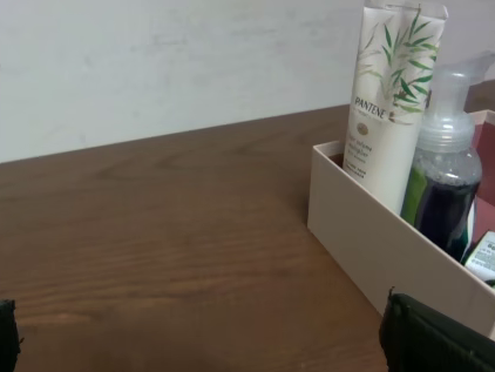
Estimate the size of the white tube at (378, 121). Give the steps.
True span ≈ 12.9 cm
Edge pixels: (363, 188), (408, 1)
Apparent span = sqrt((408 - 363)^2 + (188 - 1)^2) = 192 px
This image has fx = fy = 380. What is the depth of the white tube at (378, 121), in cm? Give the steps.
Depth = focal length * true span / apparent span = 380 * 12.9 / 192 = 25.5 cm
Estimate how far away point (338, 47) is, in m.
0.604
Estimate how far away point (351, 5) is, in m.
0.574
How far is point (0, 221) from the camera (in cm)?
45.5
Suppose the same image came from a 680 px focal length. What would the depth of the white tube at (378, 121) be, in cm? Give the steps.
Depth = focal length * true span / apparent span = 680 * 12.9 / 192 = 45.7 cm
